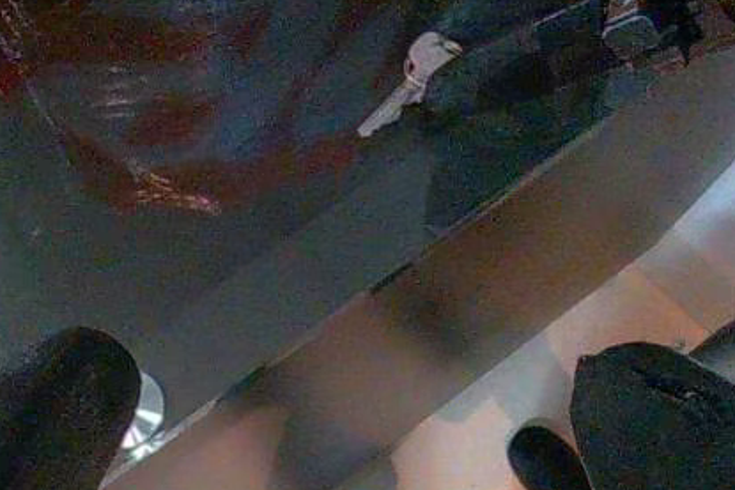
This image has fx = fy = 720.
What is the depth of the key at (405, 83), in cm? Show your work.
Physical size ≈ 4.9 cm
Edge pixels: (361, 136), (445, 38)
Apparent size = √((445 - 361)² + (136 - 38)²) = 129 px
Depth = focal length × physical size / apparent size = 720 × 4.9 / 129 = 27.3 cm
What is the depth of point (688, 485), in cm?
7.6
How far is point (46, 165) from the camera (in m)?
0.314
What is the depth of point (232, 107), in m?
0.310
